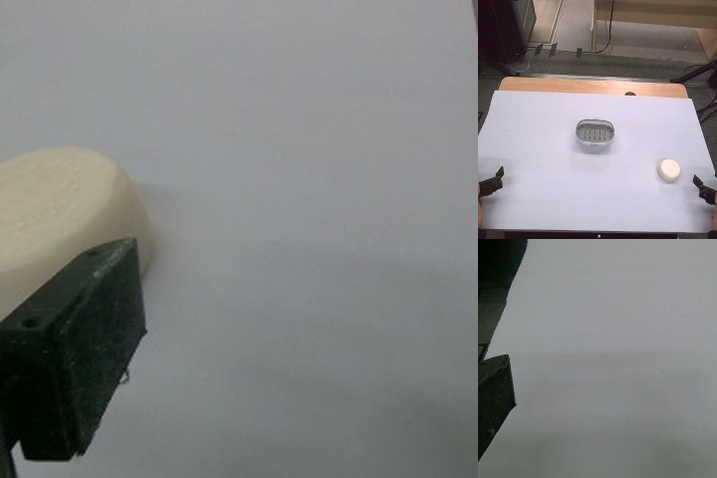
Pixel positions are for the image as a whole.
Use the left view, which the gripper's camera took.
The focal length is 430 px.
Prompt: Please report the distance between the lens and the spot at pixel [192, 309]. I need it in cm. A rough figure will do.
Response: 15 centimeters

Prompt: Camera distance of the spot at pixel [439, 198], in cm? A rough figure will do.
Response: 16 centimeters

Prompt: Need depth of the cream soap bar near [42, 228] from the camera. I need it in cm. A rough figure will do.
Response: 13 centimeters

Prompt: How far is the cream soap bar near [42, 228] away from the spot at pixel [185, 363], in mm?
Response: 59 millimeters

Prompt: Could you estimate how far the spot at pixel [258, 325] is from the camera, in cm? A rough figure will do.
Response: 14 centimeters

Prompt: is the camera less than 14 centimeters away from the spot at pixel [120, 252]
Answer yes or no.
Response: yes

